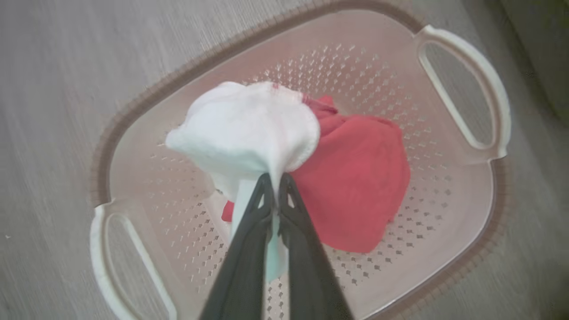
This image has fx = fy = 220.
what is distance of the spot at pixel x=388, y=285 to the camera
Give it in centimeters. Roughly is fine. I'd say 18 centimetres.
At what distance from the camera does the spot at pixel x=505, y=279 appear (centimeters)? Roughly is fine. I'd estimate 30 centimetres.
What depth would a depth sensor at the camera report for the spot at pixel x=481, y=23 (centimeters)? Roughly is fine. I'd estimate 32 centimetres.
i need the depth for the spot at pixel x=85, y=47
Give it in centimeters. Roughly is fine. It's 33 centimetres away.
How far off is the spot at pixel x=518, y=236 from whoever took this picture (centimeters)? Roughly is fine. Looks like 31 centimetres.
